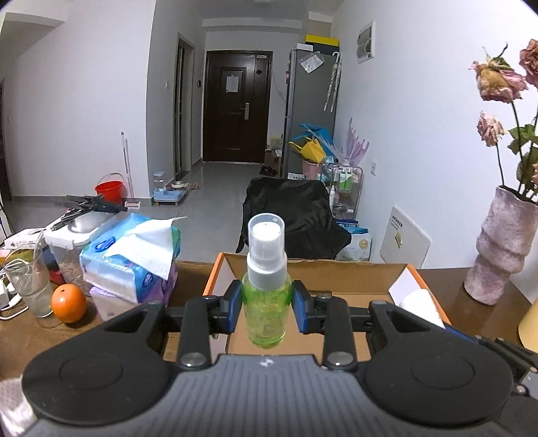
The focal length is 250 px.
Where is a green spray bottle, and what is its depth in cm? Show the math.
Position in the image: (266, 281)
Opposite edges: (242, 281), (291, 281)
Size in the image = 291 − 242 = 49 px
True size ≈ 2.6 cm
Distance = focal length × true size ÷ size in the image = 250 × 2.6 ÷ 49 = 13.3 cm
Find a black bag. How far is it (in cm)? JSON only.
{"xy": [314, 235], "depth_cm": 137.7}
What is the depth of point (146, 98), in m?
2.084
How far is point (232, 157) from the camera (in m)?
4.514
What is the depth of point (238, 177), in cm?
363.1
